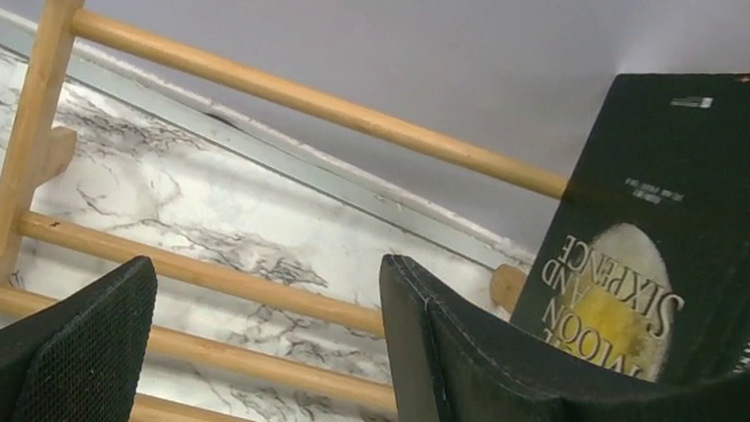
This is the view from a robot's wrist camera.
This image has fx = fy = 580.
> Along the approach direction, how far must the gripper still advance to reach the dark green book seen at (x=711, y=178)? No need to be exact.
It's 3 inches.
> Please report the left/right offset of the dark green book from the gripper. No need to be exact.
About 7 inches right, I think.
